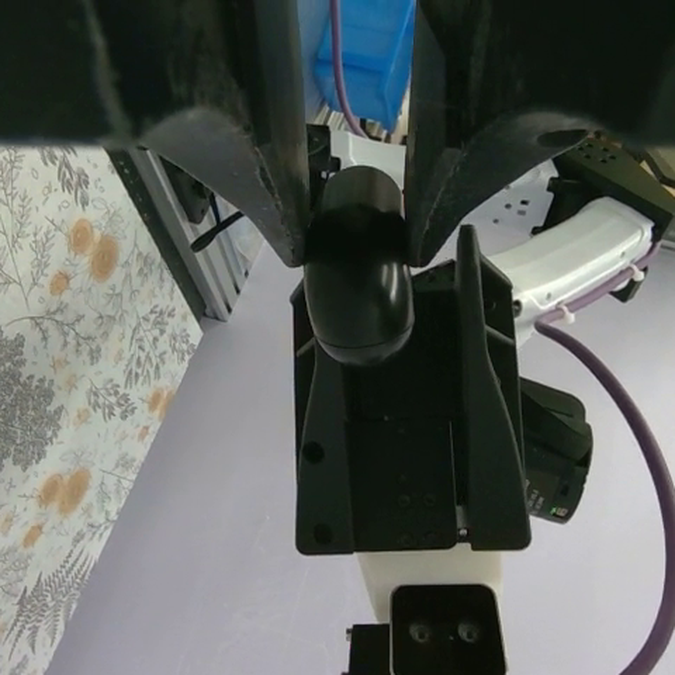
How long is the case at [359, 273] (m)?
In the real world, the longest dimension of the case at [359, 273] is about 0.045 metres.
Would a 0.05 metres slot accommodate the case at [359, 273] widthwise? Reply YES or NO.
YES.
